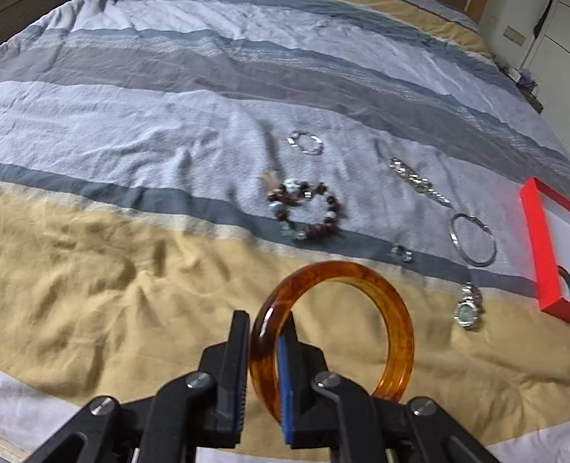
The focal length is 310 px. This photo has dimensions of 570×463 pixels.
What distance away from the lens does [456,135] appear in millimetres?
449

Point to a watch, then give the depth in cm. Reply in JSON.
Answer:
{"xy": [469, 308], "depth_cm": 26.2}

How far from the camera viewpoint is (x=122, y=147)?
0.942 feet

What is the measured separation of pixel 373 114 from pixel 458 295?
264 millimetres

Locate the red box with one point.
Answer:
(538, 247)

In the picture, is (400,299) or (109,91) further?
(109,91)

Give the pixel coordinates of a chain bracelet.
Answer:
(418, 180)

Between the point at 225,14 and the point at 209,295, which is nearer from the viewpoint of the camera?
the point at 209,295

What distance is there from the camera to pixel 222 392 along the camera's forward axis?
2.81 inches

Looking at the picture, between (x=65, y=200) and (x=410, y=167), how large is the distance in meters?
0.384

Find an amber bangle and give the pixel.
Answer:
(390, 302)

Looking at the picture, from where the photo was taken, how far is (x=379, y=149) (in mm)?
364

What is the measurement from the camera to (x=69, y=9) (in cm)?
55.2

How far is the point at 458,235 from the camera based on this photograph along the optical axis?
316 mm

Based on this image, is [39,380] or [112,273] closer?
[39,380]

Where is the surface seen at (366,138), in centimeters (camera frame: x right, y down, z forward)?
(10.2, -11.5, 36.7)

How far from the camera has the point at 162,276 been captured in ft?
0.728

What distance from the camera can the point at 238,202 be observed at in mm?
275

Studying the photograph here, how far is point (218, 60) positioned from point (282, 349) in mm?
484

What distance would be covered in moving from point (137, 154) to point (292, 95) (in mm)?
224

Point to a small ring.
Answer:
[401,253]

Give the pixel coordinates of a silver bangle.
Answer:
[474,239]

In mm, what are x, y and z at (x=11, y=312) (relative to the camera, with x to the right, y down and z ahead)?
(-215, 63, 170)
